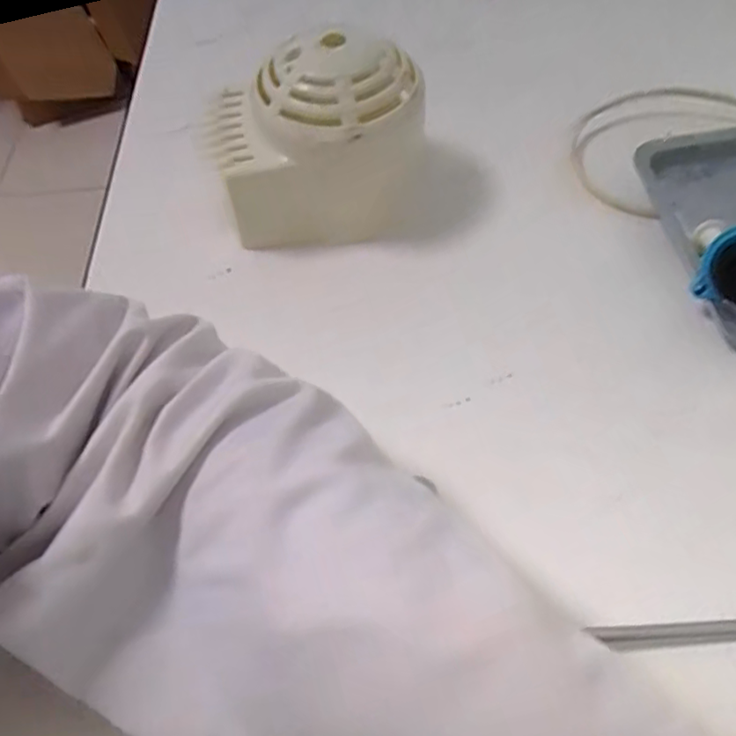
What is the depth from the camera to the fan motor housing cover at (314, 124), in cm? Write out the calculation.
Edges: (330, 26), (330, 243)
Real size parallel to the image plane: about 10.7 cm
Apparent size = 243 - 26 = 217 px
Focal length: about 640 px
Depth = focal length * real size / apparent size = 640 * 10.7 / 217 = 31.6 cm
